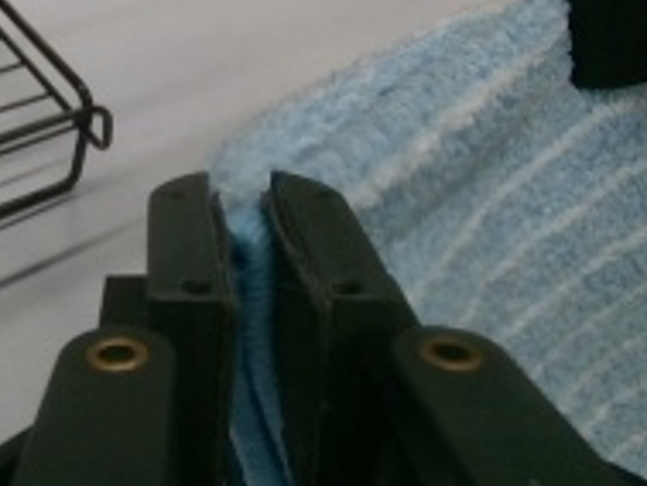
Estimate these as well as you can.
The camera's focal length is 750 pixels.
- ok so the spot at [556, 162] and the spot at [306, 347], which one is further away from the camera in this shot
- The spot at [556, 162]
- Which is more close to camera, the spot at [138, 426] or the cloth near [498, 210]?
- The spot at [138, 426]
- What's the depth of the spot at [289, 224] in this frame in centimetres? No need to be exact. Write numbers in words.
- Nine centimetres
